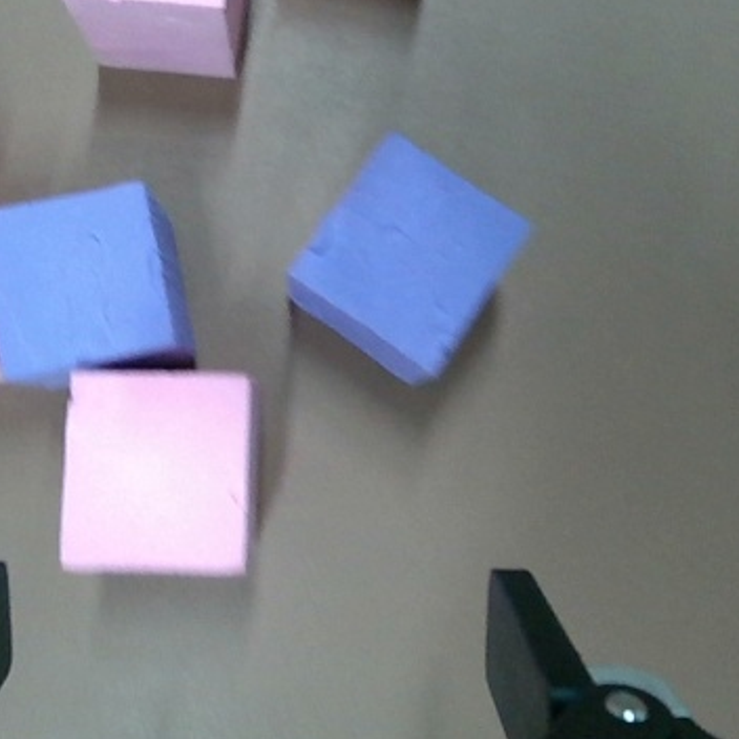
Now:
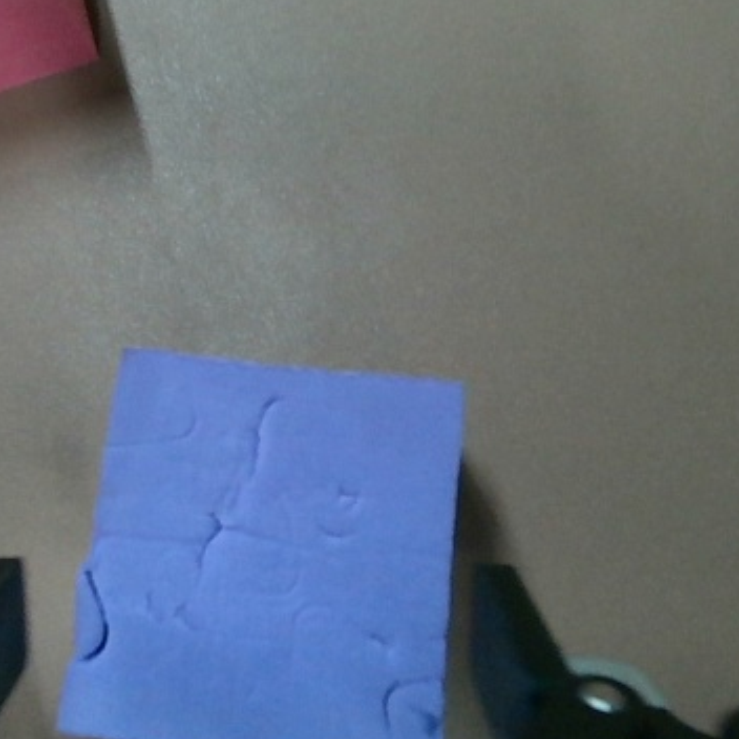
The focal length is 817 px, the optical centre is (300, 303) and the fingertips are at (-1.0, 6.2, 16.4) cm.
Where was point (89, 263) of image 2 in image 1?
[352, 80]
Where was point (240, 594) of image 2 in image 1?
[392, 260]
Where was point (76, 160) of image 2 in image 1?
[372, 20]
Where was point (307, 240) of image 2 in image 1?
[477, 130]
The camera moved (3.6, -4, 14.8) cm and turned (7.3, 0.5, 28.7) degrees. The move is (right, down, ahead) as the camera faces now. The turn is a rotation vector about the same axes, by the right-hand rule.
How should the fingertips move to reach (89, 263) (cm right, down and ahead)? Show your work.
Match in image 1: (352, 80)
Lens distortion: small
Corrected for the turn = (352, 80) rotated by (-7.3, -0.5, -28.7) degrees = (259, 189)
Disparity in x = 259 - 89 = 170 px
Pixels from centre = 259 - 300 = -41 px
Depth = (focal length · move right - pixels from centre · move ahead) / disparity = (817 · 3.6 - (-41) · 14.8) / 170 = (2941.2 - (-606.8)) / 170 = 3548 / 170 = 20.9 cm
Right of the camera = (x - centre x) · depth / focal length = (89 - 300) · 20.9 / 817 = -5.4 cm
Down from the camera = (y - centre y) · depth / focal length = (263 - 303) · 20.9 / 817 = -1.0 cm
Offset = (right, down, depth) - fingertips = (-5.4, -1.0, 20.9) - (-1.0, 6.2, 16.4) = (-4.4, -7.2, 4.5) cm
Would closing now pinch that exact spot? no
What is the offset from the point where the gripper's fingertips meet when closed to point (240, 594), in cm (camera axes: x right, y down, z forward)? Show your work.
Match in image 1: (392, 260)
Lens distortion: small
Corrected for the turn = (392, 260) rotated by (-7.3, -0.5, -28.7) degrees = (379, 323)
Disparity in y = 323 - 594 = -271 px
Pixels from centre = 323 - 303 = 20 px
Depth = (focal length · move down - pixels from centre · move ahead) / disparity = (817 · (-4) - 20 · 14.8) / (-271) = (-3268 - 296) / (-271) = -3564 / (-271) = 13.2 cm
Right of the camera = (x - centre x) · depth / focal length = (240 - 300) · 13.2 / 817 = -1.0 cm
Down from the camera = (y - centre y) · depth / focal length = (594 - 303) · 13.2 / 817 = 4.7 cm
Offset = (right, down, depth) - fingertips = (-1.0, 4.7, 13.2) - (-1.0, 6.2, 16.4) = (0.0, -1.5, -3.2) cm
Would closing now pinch that exact spot? maybe
